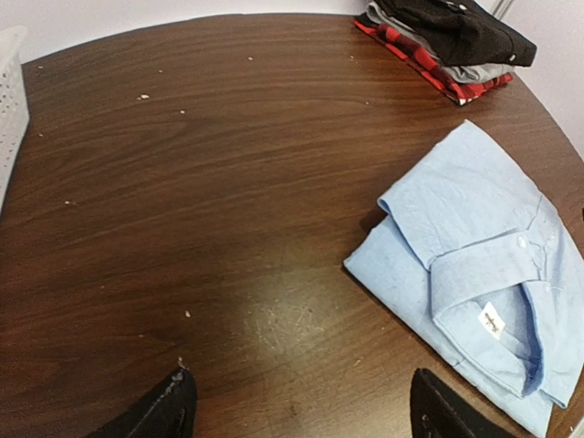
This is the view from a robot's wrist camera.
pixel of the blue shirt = <465, 205>
